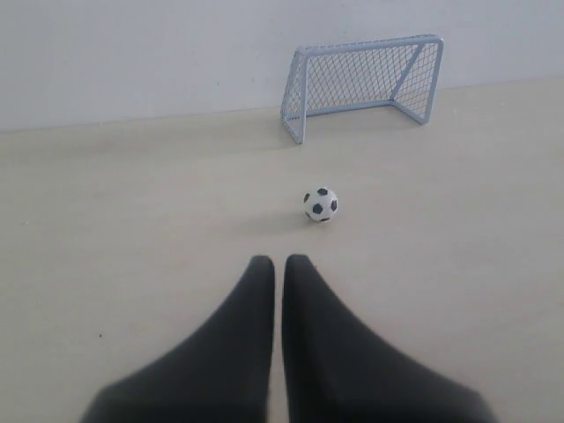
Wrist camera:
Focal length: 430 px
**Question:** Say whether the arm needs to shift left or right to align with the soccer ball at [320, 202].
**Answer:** right

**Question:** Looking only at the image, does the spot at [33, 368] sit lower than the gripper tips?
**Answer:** yes

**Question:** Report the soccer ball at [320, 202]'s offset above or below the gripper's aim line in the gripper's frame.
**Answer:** 3.5 in down

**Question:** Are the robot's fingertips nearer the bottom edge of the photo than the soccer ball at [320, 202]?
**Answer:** yes

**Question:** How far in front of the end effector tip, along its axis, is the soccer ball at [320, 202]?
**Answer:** roughly 11.9 in

